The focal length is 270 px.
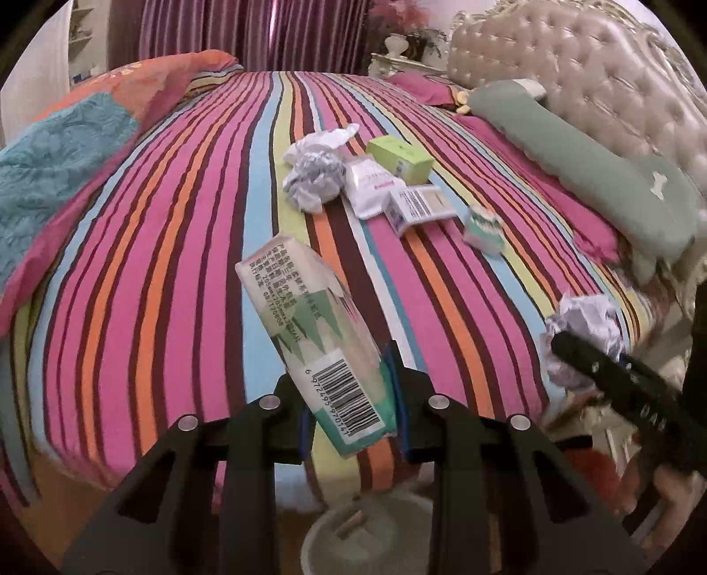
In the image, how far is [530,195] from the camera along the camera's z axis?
0.484m

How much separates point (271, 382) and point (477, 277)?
0.235 metres

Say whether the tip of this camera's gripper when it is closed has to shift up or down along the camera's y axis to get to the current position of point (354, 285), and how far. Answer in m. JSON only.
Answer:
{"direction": "up", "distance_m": 0.038}

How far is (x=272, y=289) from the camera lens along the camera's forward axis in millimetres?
78

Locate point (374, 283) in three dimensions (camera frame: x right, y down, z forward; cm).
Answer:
(2.0, -0.5, 25.3)

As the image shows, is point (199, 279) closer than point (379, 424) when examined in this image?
No

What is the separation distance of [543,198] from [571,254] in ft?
0.653

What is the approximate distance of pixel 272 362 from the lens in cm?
19.2

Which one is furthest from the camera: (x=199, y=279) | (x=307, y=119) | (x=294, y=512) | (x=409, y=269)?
(x=307, y=119)

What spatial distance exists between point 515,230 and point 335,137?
0.992ft

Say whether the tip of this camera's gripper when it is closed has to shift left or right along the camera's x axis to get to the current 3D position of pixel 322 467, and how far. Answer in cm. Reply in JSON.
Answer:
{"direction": "left", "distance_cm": 2.1}

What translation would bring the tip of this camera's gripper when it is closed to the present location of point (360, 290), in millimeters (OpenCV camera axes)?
(7, -32, 114)

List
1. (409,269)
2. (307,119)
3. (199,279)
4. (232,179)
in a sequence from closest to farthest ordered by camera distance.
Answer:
(199,279) → (409,269) → (232,179) → (307,119)

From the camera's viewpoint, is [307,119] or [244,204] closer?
[244,204]

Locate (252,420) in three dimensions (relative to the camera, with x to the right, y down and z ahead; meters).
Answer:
(-0.028, 0.037, 0.067)

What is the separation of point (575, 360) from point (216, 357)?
24.9 centimetres

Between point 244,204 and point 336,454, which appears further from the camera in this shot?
point 244,204

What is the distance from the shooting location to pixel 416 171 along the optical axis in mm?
349

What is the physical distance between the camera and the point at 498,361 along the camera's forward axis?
221 mm

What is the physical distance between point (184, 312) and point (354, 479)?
0.190 metres

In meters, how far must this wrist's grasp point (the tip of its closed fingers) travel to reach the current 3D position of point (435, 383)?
0.106

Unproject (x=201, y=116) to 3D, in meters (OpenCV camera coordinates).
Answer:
(-0.366, -0.413, 0.483)

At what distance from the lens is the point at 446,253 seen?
0.298 m

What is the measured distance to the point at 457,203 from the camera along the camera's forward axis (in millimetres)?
375

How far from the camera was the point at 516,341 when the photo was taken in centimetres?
23.7

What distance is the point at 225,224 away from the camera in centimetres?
27.0

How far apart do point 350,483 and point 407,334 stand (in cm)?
12.9
